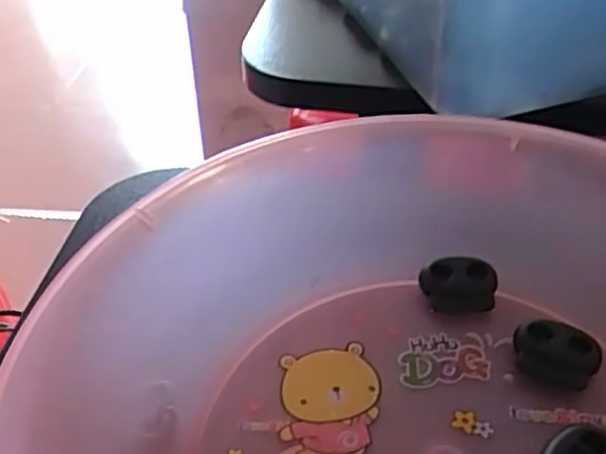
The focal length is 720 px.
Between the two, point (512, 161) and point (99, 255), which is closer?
point (99, 255)

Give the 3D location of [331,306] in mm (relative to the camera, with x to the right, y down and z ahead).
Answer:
(8, 23, 211)

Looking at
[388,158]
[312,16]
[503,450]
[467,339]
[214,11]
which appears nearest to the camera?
[503,450]

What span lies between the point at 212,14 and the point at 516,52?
0.993 m

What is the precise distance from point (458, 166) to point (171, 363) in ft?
0.331

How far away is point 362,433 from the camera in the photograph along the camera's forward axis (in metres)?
0.177

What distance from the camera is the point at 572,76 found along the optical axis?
287 millimetres

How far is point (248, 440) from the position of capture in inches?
7.01

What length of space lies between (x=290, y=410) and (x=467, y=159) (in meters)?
0.091

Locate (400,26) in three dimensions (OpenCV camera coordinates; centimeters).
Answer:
(4.2, -8.7, 31.4)

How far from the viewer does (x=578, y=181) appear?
209 mm

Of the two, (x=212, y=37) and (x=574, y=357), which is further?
(x=212, y=37)

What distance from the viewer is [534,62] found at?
277 millimetres

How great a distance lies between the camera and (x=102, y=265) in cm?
17.8

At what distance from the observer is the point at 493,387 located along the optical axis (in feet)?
0.612

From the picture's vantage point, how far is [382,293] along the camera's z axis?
21.4cm

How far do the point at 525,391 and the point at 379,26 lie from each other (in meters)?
0.196

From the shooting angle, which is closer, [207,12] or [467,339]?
[467,339]

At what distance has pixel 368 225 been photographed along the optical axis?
0.719ft

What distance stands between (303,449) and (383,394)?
0.086 ft

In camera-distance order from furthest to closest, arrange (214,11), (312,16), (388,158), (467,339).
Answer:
(214,11), (312,16), (388,158), (467,339)

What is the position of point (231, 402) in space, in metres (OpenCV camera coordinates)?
(-0.019, 0.046, 0.187)

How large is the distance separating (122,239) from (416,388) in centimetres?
8.4
